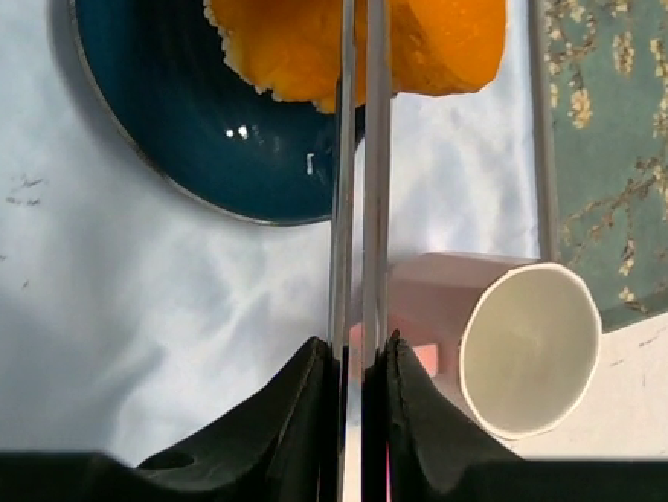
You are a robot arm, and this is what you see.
Question: Say whether the surface at (641, 241) is located less than 30 cm from the camera that shot this. True or false?
Answer: False

Question: Say whether the surface at (414, 334) is located less than 20 cm from the camera that shot this. True or false?
Answer: False

Question: Say whether the surface at (490, 452) is located less than 5 cm from the camera that shot this. True or false?
Answer: False

Question: Say whether the surface at (205, 461) is located less than 20 cm from the camera that shot this. True or false?
Answer: True

Question: Say whether the surface at (38, 159) is located less than 48 cm from the camera that shot this. True or false?
Answer: True

Question: Say whether the surface at (241, 449) is located less than 10 cm from the camera that shot this. True or false?
Answer: True

